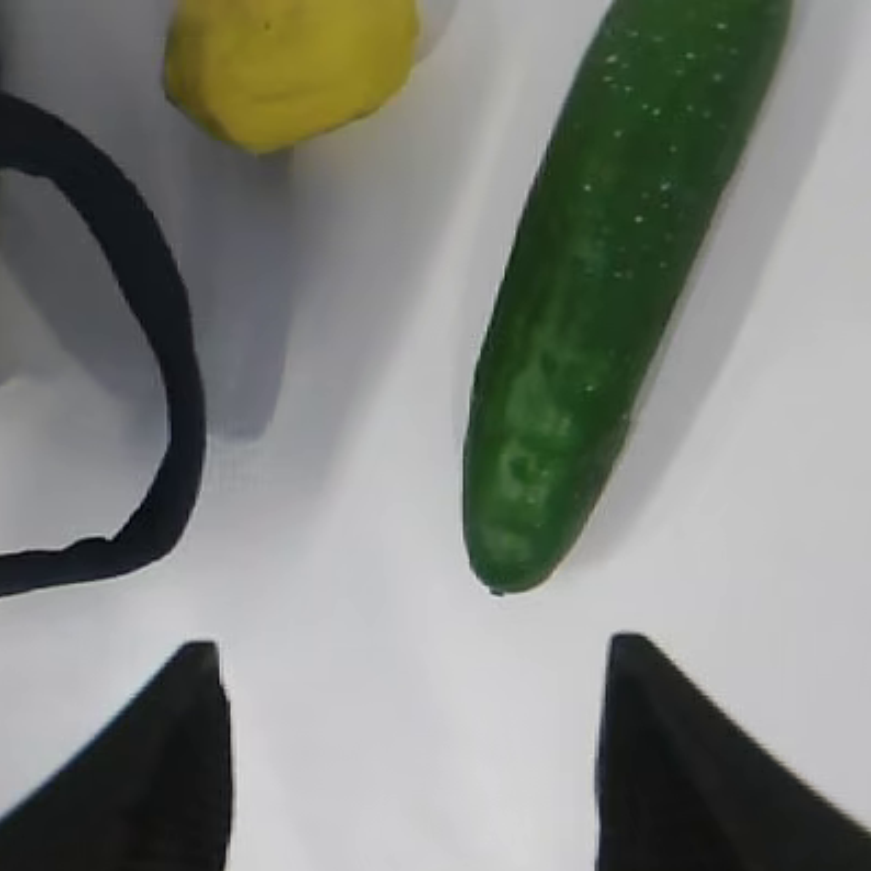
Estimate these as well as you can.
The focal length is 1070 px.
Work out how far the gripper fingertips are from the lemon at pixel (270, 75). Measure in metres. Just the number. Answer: 0.18
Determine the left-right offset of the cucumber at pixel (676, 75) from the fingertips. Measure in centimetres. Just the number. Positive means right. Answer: 6
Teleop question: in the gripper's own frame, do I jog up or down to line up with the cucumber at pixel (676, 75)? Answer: up
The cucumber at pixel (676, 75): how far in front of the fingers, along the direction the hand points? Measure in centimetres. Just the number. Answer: 14
